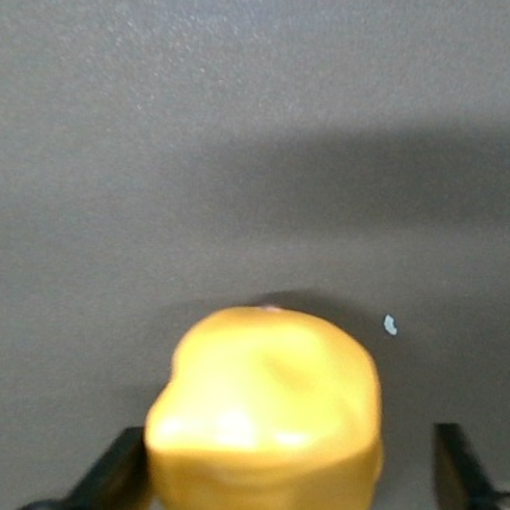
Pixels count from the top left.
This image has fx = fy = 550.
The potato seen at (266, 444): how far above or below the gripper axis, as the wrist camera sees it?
up 0.025 metres
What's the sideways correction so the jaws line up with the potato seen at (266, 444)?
left 0.004 metres
